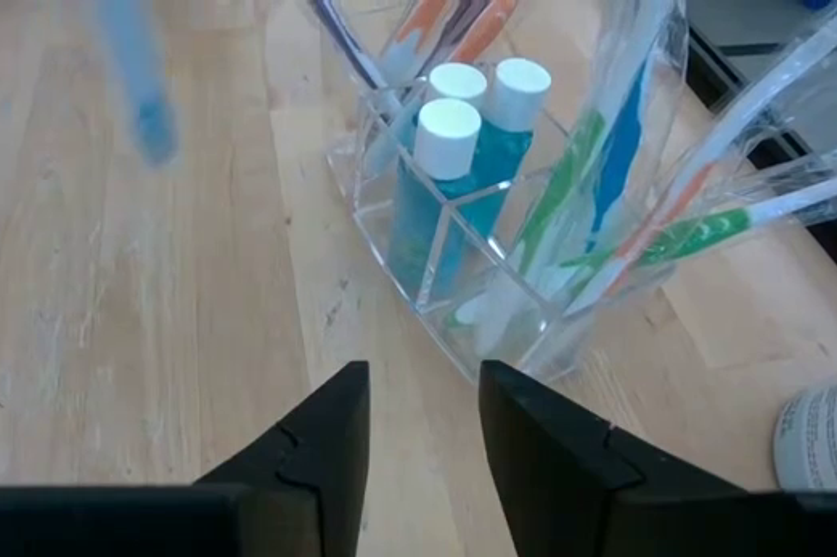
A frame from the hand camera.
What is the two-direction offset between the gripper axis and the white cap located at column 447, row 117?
right 0.6 in and up 1.9 in

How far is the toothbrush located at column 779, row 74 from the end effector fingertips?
5.1 in

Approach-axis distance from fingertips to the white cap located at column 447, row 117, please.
3.9 in

